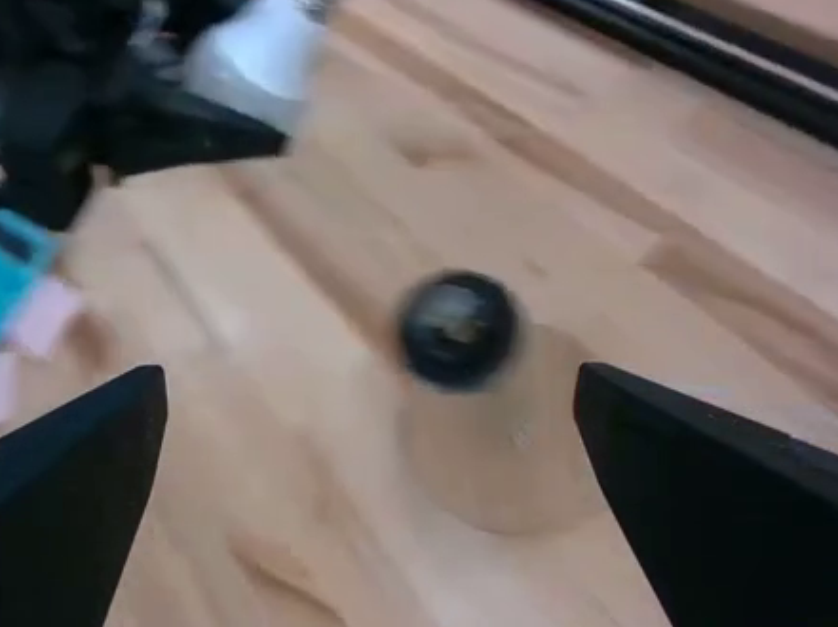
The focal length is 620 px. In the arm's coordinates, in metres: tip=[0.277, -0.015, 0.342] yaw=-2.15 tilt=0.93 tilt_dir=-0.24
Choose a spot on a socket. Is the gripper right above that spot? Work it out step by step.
Socket: at (455, 322)
Spot straight below the gripper: (572, 560)
Gap right in the picture: about -0.017 m
Gap up in the picture: about 0.076 m
Picture right, in the arm's axes = (cos(yaw), sin(yaw)) = (cos(-2.15), sin(-2.15)) = (-0.547, -0.837)
Picture up, in the arm's axes = (-sin(yaw), cos(yaw)) = (0.837, -0.547)
Move = gap right * picture right + gap up * picture up = -0.017 * (-0.547, -0.837) + 0.076 * (0.837, -0.547) = (0.073, -0.027) m
Target = tip + move = (0.277, -0.015) + (0.073, -0.027) = (0.350, -0.042) m
Distance to move = sqrt(0.073^2 + (-0.027)^2) = 0.078 m
Lined up (within 0.02 m)? 0.078 >= 0.02, so no
